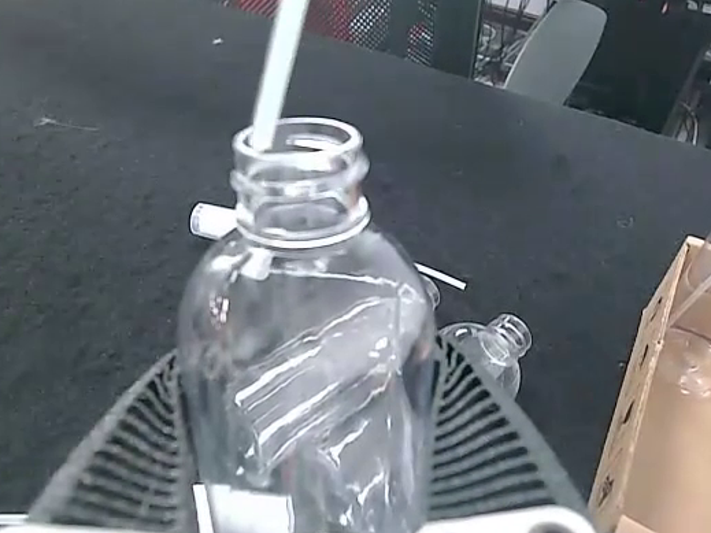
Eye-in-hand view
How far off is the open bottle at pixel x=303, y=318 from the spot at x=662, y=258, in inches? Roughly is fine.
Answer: approximately 14 in
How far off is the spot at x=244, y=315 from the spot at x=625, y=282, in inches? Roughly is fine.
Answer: approximately 13 in
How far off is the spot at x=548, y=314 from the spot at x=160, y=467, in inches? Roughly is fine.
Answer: approximately 12 in
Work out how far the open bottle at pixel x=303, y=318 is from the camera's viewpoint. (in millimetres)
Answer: approximately 127 mm
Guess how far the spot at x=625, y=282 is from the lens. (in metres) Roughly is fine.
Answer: approximately 0.39 m
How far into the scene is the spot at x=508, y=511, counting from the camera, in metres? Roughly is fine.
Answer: approximately 0.10 m
